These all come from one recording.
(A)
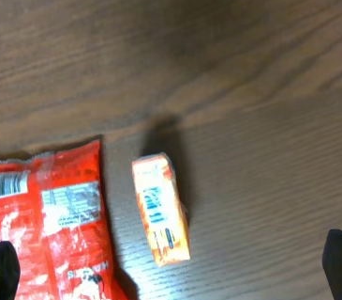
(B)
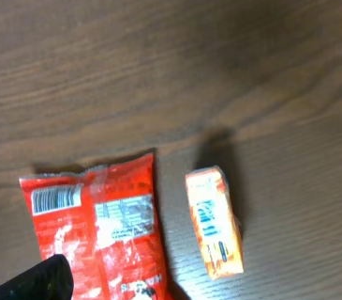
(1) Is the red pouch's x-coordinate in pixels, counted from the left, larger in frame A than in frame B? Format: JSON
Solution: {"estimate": "no"}
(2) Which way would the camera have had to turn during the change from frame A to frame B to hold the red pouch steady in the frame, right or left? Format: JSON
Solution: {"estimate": "right"}
